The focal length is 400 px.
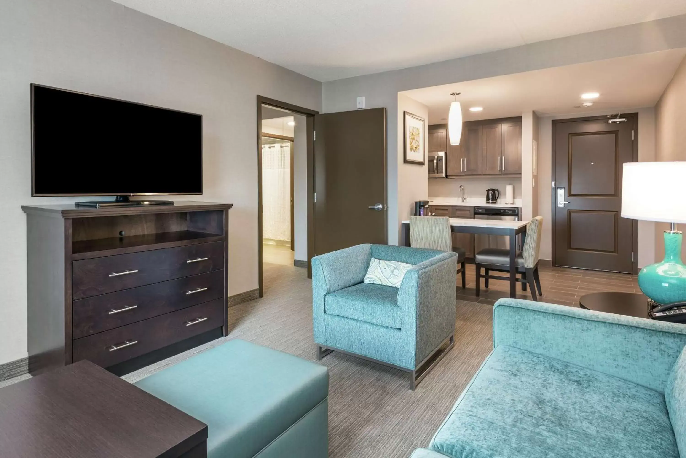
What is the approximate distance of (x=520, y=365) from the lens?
4.91 feet

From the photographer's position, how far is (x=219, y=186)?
3.66m

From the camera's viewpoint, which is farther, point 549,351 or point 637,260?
point 637,260

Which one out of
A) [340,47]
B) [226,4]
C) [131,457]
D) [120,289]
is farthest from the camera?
[340,47]

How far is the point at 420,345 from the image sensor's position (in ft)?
7.45

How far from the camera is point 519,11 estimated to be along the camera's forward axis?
298cm

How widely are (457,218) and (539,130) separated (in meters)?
1.72

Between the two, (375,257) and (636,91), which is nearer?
(375,257)

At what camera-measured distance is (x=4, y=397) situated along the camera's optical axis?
3.85 ft

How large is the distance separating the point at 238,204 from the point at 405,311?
7.43 ft

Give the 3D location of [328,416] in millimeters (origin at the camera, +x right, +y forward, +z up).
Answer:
(-71, 1995, -945)

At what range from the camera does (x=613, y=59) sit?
10.8 ft

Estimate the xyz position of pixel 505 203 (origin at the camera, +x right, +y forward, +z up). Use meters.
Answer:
(2.52, 6.12, 0.39)

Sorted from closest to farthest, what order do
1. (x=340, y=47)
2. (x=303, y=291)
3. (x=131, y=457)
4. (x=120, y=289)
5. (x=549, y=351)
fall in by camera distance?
(x=131, y=457) < (x=549, y=351) < (x=120, y=289) < (x=340, y=47) < (x=303, y=291)

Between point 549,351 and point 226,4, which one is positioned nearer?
point 549,351

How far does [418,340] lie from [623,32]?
10.1 feet

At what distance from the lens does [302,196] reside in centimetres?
571

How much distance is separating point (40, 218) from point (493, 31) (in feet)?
11.8

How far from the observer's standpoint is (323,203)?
491cm

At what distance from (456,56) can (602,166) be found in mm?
2950

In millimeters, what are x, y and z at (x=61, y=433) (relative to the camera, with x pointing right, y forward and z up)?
(-699, 983, -507)

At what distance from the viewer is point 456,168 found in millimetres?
6363

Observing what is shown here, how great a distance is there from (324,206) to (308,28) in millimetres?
2129
